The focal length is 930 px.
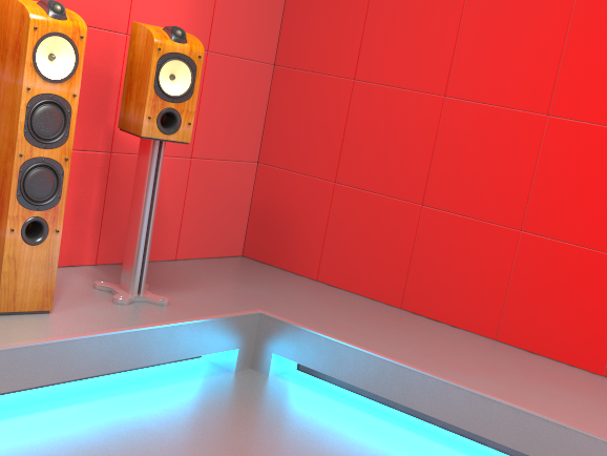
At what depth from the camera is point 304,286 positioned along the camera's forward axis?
177 inches

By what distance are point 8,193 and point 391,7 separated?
6.85 feet

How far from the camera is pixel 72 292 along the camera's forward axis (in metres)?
3.62

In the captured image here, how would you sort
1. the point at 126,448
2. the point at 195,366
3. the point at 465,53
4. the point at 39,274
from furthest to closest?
1. the point at 465,53
2. the point at 195,366
3. the point at 39,274
4. the point at 126,448

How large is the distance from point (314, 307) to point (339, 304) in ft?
0.63

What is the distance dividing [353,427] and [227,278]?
119 centimetres

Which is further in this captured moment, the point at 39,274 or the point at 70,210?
the point at 70,210

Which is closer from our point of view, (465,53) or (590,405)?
(590,405)

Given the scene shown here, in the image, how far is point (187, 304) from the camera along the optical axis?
376 cm

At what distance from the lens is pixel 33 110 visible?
3083 mm

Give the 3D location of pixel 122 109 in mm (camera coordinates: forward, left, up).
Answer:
(3641, 695, 451)

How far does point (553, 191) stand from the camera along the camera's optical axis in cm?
392

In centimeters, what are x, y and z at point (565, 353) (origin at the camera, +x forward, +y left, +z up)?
(390, -111, -53)

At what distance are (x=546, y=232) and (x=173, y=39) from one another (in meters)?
1.73

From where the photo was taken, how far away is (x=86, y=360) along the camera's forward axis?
10.3ft

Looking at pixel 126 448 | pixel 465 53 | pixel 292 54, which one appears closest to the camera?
pixel 126 448

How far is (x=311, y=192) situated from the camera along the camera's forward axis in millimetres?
4673

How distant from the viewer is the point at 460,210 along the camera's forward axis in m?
4.18

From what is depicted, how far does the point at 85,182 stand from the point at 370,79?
4.65 ft

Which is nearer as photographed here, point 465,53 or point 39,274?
point 39,274

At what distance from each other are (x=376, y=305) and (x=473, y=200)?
2.21 feet

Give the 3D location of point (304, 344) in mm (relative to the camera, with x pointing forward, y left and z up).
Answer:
(3719, -2, -466)

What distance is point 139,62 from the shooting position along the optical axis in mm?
3535
